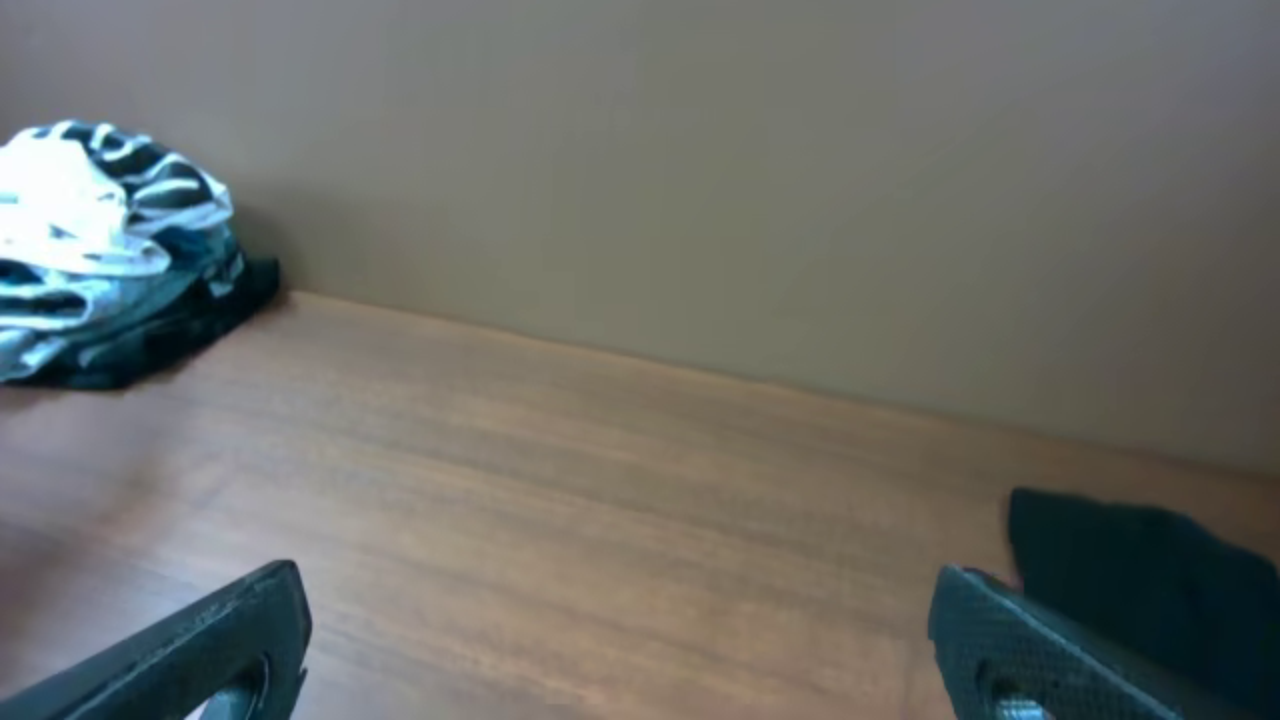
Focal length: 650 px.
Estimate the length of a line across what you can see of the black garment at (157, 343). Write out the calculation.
Physical size ≈ 5.0 cm
Edge pixels: (144, 320), (171, 367)
Size in the image = √((171 - 144)² + (367 - 320)²) = 54 px
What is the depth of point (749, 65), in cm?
51.9
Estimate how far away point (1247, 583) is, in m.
0.404
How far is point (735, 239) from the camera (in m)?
0.584
